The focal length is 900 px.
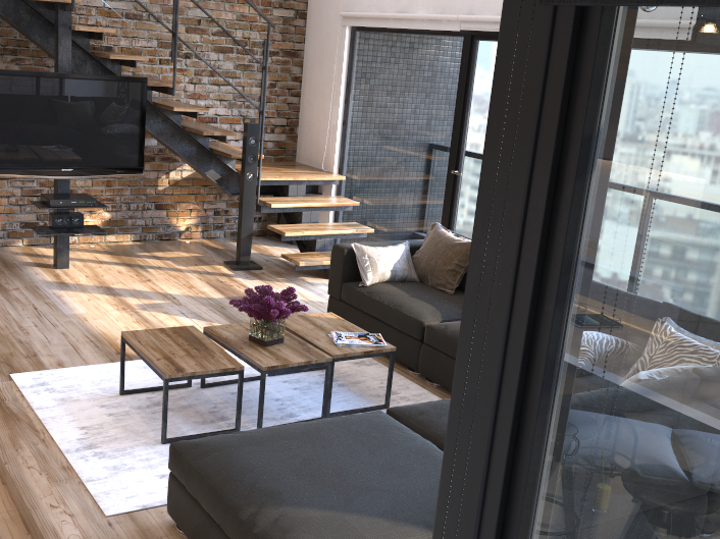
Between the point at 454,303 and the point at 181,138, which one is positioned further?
the point at 181,138

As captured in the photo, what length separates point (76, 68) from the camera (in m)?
7.02

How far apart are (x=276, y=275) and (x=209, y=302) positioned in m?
1.03

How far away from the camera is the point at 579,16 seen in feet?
3.90

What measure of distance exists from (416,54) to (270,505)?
5.07 metres

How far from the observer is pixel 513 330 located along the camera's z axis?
4.27 feet

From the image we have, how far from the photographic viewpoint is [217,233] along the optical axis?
8.59m

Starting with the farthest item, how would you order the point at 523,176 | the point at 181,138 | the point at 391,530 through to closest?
the point at 181,138, the point at 391,530, the point at 523,176

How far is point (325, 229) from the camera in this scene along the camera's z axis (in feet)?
24.9

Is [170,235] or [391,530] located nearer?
[391,530]

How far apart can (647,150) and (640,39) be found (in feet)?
0.45

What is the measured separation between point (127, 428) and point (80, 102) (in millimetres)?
3219

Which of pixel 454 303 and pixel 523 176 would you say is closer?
pixel 523 176

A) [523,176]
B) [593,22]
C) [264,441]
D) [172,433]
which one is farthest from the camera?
[172,433]

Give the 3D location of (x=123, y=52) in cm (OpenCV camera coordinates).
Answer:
(-202, -185, 767)

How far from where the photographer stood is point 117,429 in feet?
14.0

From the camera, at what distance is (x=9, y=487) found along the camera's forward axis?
12.3 feet

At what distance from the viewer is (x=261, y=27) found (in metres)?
8.32

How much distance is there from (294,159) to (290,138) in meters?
0.22

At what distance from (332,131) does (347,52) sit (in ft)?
2.34

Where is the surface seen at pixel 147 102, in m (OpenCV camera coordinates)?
(-1.75, -1.38, 7.41)

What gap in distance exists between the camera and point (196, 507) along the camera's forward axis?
3.24 metres

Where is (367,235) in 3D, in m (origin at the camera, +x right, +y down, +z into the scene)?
(0.06, -0.30, 8.03)
